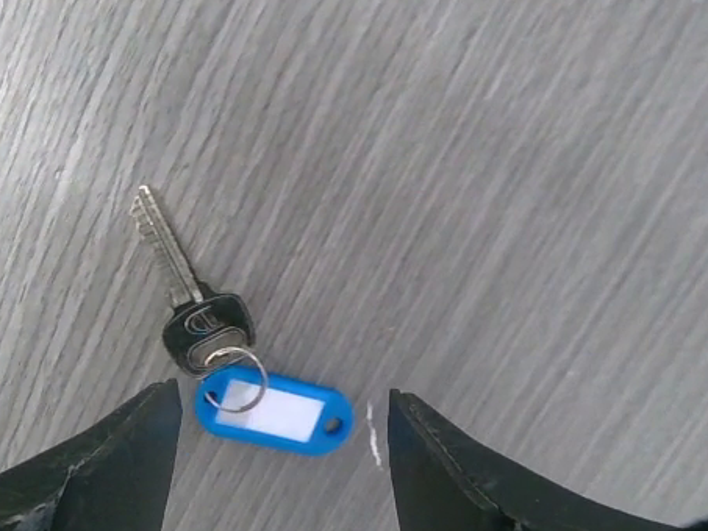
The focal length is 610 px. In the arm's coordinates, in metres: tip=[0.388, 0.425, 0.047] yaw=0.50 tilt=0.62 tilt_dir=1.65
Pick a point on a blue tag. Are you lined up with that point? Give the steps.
Blue tag: pixel (300, 417)
Going straight down, the gripper lands at: (257, 365)
Gap right in the picture ≈ 0.012 m
Gap up in the picture ≈ -0.017 m
Picture right, in the arm's axes = (cos(yaw), sin(yaw)) = (cos(0.50), sin(0.50)) = (0.878, 0.479)
Picture up, in the arm's axes = (-sin(yaw), cos(yaw)) = (-0.479, 0.878)
Move = gap right * picture right + gap up * picture up = 0.012 * (0.878, 0.479) + (-0.017) * (-0.479, 0.878) = (0.019, -0.009) m
New position = tip + move = (0.388, 0.425) + (0.019, -0.009) = (0.407, 0.416) m
Length of the move = sqrt(0.019^2 + (-0.009)^2) = 0.021 m
Lined up (within 0.02 m)? 0.021 >= 0.02, so no
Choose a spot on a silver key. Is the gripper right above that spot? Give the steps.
Silver key: pixel (155, 230)
Going straight down, the gripper lands at: (257, 365)
Gap right in the picture ≈ -0.026 m
Gap up in the picture ≈ 0.038 m
Picture right, in the arm's axes = (cos(yaw), sin(yaw)) = (cos(0.50), sin(0.50)) = (0.878, 0.479)
Picture up, in the arm's axes = (-sin(yaw), cos(yaw)) = (-0.479, 0.878)
Move = gap right * picture right + gap up * picture up = -0.026 * (0.878, 0.479) + 0.038 * (-0.479, 0.878) = (-0.041, 0.021) m
New position = tip + move = (0.388, 0.425) + (-0.041, 0.021) = (0.347, 0.446) m
Length of the move = sqrt((-0.041)^2 + 0.021^2) = 0.046 m
Lined up (within 0.02 m)? 0.046 >= 0.02, so no
